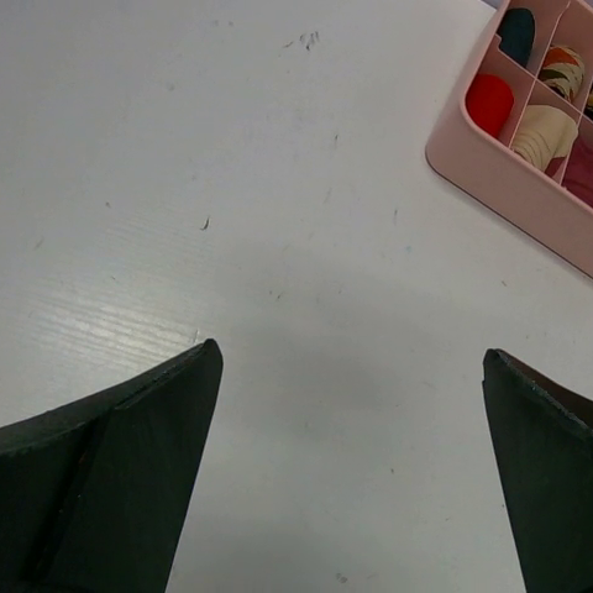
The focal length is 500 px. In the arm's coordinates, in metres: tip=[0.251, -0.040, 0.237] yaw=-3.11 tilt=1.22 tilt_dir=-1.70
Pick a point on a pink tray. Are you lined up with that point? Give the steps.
Pink tray: at (479, 163)
Where the gripper would land if lowered straight down: (234, 415)
Offset right in the image: about 0.186 m
Offset up in the image: about 0.225 m
Image right, in the arm's axes = (cos(yaw), sin(yaw)) = (cos(-3.11), sin(-3.11)) = (-1.000, -0.032)
Image up, in the arm's axes = (-sin(yaw), cos(yaw)) = (0.032, -1.000)
Move = offset right * image right + offset up * image up = 0.186 * (-1.000, -0.032) + 0.225 * (0.032, -1.000) = (-0.179, -0.231) m
New position = tip + move = (0.251, -0.040) + (-0.179, -0.231) = (0.072, -0.271) m
Length of the move = sqrt((-0.179)^2 + (-0.231)^2) = 0.292 m
Lined up (within 0.02 m)? 0.292 >= 0.02, so no
